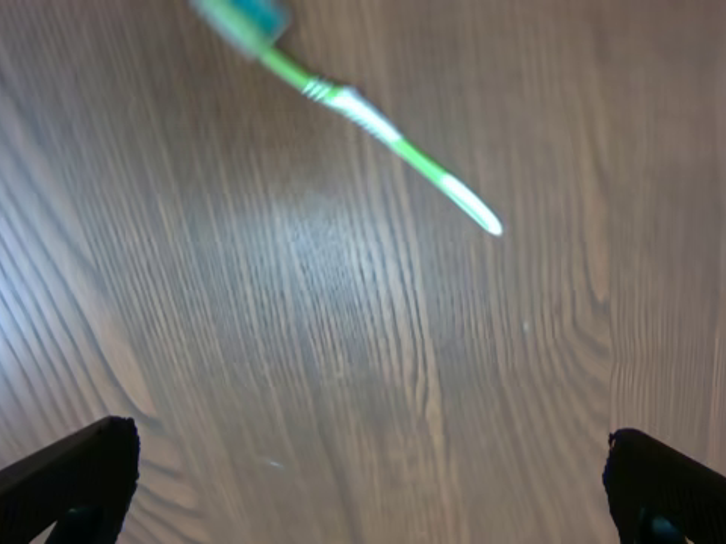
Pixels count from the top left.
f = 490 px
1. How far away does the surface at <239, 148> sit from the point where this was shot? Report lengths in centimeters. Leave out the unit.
24
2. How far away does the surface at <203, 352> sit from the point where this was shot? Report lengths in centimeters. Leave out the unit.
26
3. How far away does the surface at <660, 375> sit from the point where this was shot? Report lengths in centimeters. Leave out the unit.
35
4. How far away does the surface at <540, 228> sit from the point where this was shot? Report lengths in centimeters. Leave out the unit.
29
